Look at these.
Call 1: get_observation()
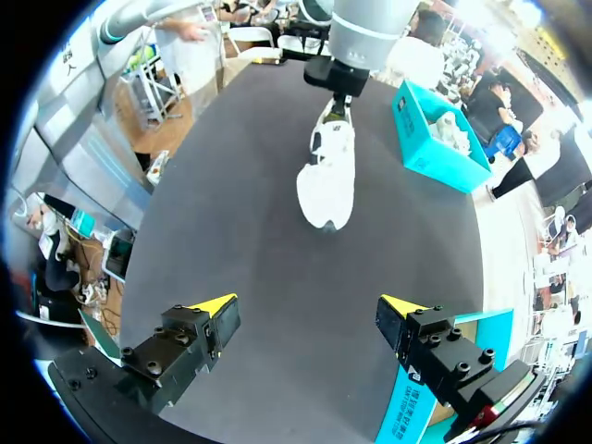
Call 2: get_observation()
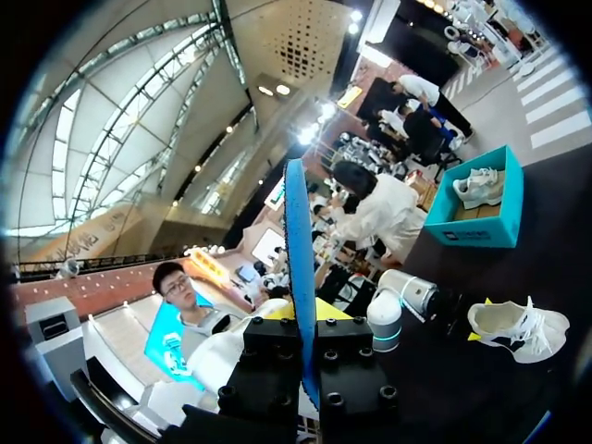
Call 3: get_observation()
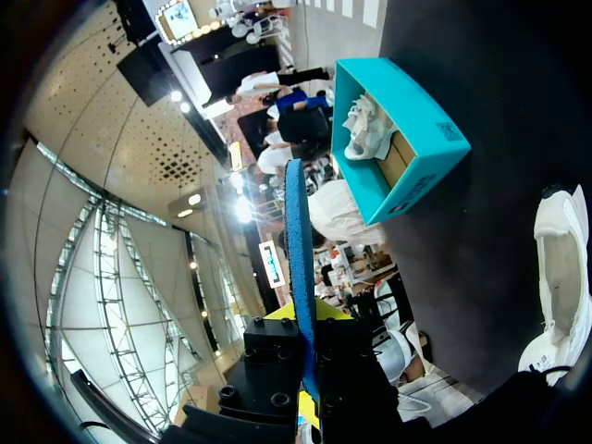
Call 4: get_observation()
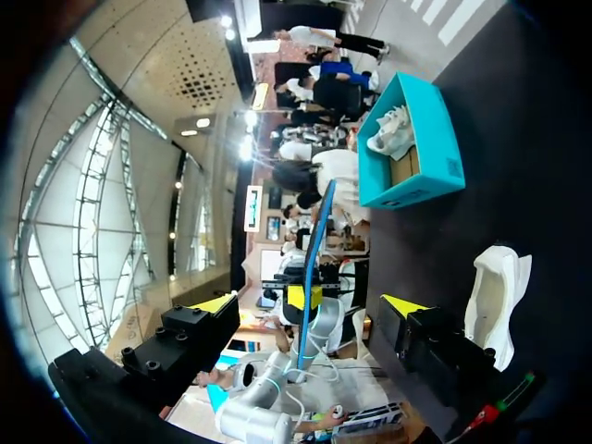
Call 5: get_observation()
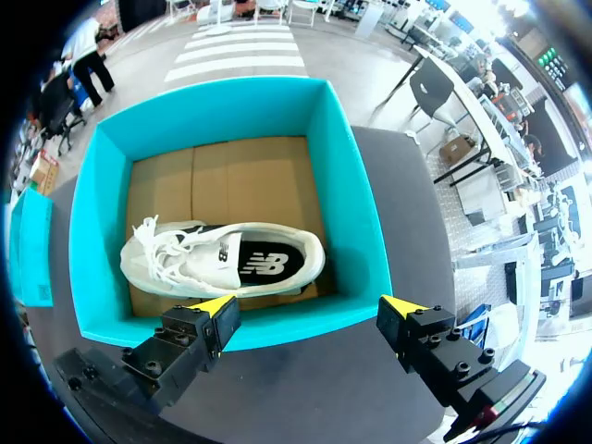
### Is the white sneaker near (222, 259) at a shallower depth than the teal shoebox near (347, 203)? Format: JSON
{"estimate": true}

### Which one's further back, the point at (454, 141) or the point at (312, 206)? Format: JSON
{"estimate": "point at (454, 141)"}

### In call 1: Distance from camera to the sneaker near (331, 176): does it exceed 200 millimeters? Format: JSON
{"estimate": true}

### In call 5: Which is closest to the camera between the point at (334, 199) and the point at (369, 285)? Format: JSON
{"estimate": "point at (369, 285)"}

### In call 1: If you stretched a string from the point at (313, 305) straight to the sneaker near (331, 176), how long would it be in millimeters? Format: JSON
{"estimate_mm": 242}

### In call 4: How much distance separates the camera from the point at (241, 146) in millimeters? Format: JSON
{"estimate_mm": 5854}

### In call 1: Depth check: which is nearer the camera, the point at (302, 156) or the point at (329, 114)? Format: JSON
{"estimate": "point at (329, 114)"}

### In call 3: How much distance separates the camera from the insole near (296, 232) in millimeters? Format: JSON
{"estimate_mm": 80}

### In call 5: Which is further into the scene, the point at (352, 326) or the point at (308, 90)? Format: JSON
{"estimate": "point at (352, 326)"}

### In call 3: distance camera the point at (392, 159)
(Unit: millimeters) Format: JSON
{"estimate_mm": 526}

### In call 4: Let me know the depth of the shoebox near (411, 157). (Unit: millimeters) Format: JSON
{"estimate_mm": 539}

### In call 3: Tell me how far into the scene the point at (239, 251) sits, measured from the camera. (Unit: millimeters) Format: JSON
{"estimate_mm": 6589}

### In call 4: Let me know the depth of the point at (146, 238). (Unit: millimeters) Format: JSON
{"estimate_mm": 3898}

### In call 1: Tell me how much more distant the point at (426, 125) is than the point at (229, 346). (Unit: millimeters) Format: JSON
{"estimate_mm": 95}

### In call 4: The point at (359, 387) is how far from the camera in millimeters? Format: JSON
{"estimate_mm": 722}

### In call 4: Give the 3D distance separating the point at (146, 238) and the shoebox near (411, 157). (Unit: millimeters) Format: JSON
{"estimate_mm": 5810}

